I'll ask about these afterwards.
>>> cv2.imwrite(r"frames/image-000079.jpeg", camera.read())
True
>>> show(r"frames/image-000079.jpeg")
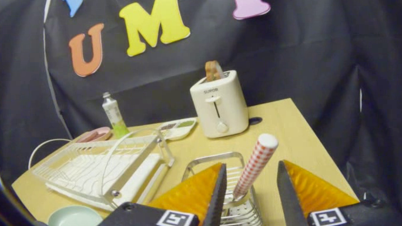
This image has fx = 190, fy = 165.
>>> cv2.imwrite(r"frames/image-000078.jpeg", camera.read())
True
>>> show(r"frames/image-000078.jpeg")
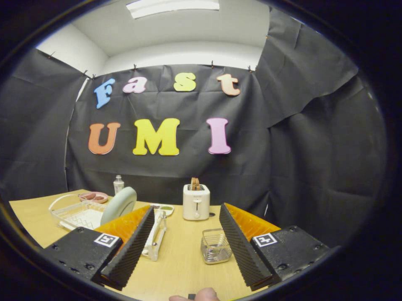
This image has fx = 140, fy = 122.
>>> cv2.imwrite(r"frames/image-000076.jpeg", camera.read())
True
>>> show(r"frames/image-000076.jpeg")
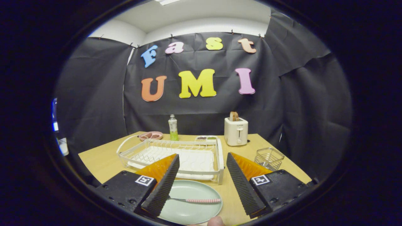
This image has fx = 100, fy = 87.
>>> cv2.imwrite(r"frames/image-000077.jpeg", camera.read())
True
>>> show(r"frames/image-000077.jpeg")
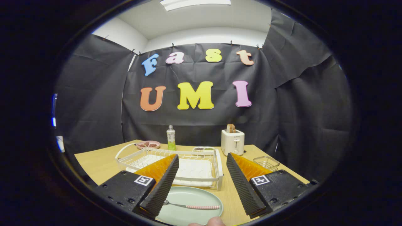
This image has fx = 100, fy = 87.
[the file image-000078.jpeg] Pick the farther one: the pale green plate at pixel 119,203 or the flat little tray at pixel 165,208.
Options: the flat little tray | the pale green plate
the flat little tray
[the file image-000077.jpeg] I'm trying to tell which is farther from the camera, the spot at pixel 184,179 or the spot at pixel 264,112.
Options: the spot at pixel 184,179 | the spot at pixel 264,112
the spot at pixel 264,112
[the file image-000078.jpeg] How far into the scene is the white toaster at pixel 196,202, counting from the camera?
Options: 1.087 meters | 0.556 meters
0.556 meters
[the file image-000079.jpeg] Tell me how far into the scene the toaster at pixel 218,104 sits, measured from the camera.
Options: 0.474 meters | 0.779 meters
0.474 meters
